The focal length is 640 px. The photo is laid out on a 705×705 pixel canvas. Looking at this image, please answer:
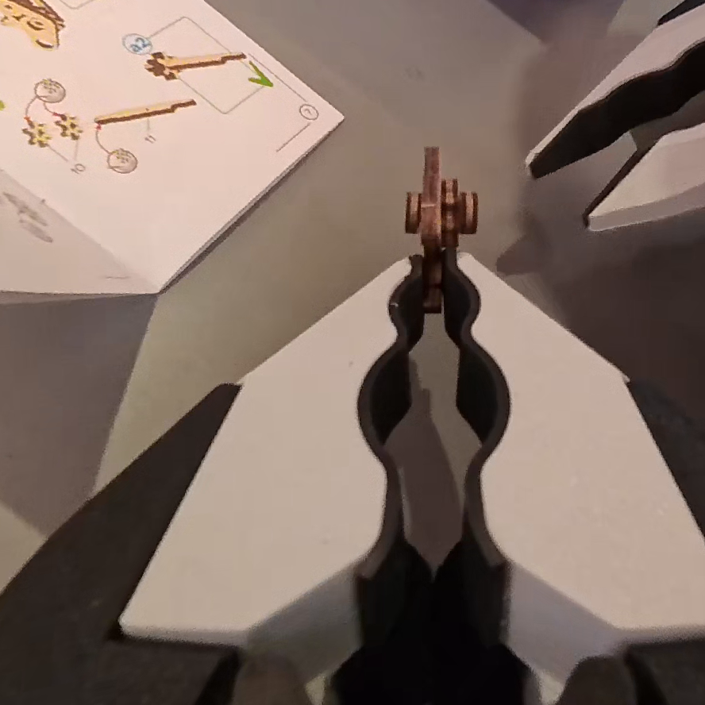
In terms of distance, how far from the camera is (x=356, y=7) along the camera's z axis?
238 mm

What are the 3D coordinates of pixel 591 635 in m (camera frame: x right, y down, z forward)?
(0.025, 0.029, 0.063)

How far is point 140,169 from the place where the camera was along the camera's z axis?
0.192 m

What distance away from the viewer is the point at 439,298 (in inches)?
5.51

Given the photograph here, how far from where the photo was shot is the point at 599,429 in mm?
85

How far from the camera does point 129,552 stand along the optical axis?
7.6 centimetres

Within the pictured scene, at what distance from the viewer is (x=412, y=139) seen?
0.226 meters

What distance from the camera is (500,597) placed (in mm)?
71

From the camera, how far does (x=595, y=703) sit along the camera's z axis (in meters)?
0.056

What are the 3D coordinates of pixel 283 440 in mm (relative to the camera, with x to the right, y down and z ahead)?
(-8, 12, 89)

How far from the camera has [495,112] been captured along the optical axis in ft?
0.790
